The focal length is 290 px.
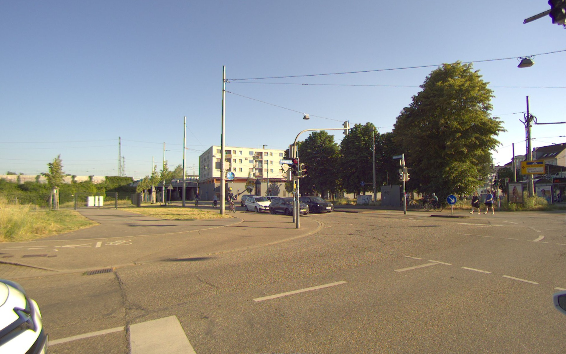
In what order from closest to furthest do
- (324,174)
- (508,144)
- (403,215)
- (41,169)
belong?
(403,215), (41,169), (508,144), (324,174)

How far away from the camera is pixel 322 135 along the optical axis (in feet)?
184

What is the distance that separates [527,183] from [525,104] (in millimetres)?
11220

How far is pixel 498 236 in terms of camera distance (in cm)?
893

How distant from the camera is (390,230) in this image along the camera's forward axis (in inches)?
443

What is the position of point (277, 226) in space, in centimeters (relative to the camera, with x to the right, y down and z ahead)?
(-35, 209, 1327)

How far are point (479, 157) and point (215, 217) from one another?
110 ft

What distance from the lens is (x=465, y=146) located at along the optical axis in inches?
1228

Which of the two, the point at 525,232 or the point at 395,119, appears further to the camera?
the point at 395,119

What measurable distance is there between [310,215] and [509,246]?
44.4ft

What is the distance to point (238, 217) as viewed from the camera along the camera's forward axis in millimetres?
17214

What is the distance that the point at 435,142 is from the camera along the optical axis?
107 feet

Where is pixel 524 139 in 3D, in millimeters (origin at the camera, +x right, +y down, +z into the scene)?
(23146, -3640, 28018)

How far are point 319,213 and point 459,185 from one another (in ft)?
60.5

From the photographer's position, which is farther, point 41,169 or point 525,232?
point 41,169

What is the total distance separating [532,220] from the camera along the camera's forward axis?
13.0 metres

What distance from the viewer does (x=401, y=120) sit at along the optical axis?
33.3 meters

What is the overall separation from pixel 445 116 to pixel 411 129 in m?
3.57

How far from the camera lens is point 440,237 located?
9.22 meters

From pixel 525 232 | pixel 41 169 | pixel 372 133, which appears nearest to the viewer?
pixel 525 232

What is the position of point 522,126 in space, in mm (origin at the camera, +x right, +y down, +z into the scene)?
(22913, -4885, 28013)

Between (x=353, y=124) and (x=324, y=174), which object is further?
(x=324, y=174)

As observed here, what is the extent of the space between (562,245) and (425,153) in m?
27.3
